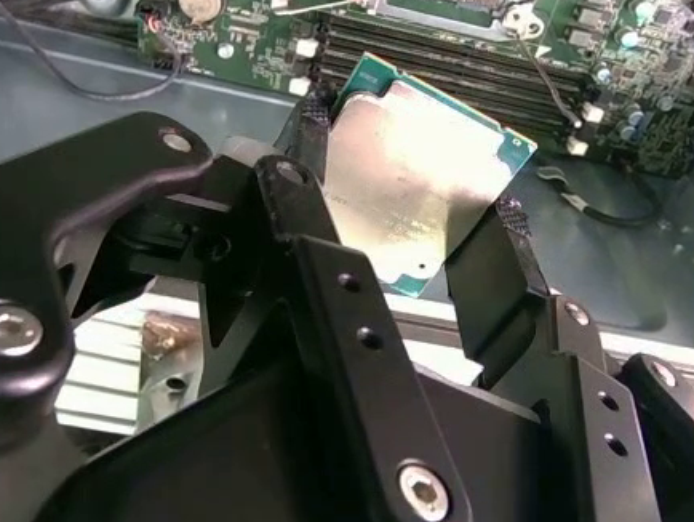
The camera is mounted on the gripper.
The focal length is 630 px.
Query: Which one is farther, camera-wise: the surface at (507, 311) or the surface at (64, 0)?
Result: The surface at (64, 0).
Query: the surface at (176, 23) further from lens than the surface at (442, 469)
Return a boolean.
Result: True
Query: What distance is the surface at (59, 159) from the camera at?
Result: 8.9 cm.
Query: What is the depth value of the surface at (117, 79)?
Result: 30.7 cm.
Query: What's the distance between the surface at (507, 311) and the surface at (64, 0)?
Result: 28.6 cm.
